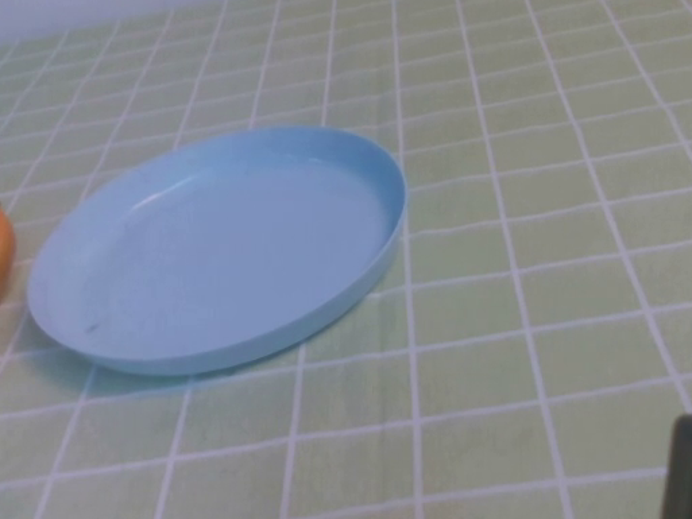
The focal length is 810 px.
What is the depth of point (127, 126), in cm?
52.7
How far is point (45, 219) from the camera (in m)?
0.455
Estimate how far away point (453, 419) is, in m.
0.302
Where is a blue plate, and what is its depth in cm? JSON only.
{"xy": [223, 248], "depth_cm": 40.4}
